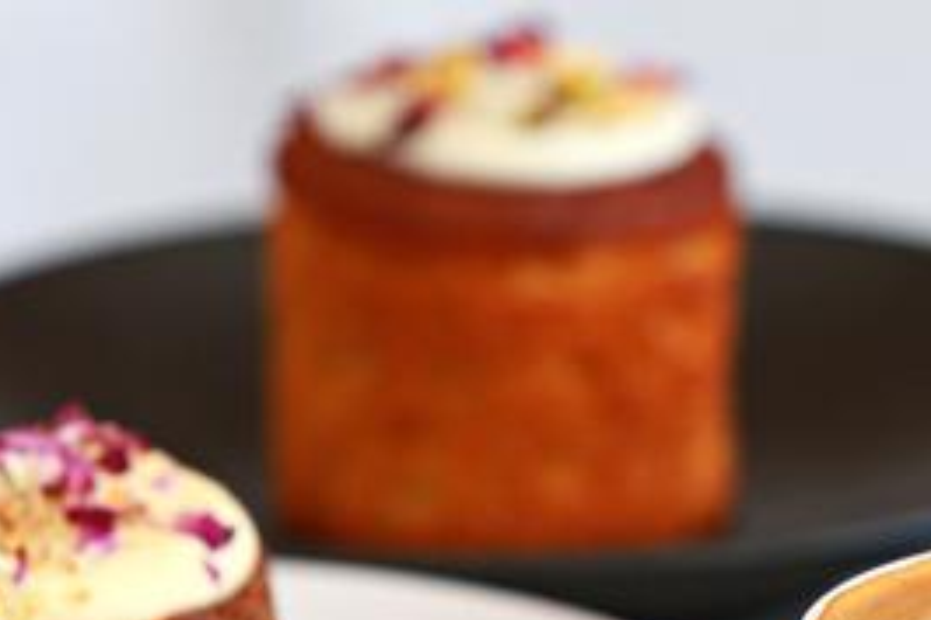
- The golden crusted cake at pixel column 502, row 306 width (centimetres)?
- The real-world width of the golden crusted cake at pixel column 502, row 306 is close to 7.8cm.
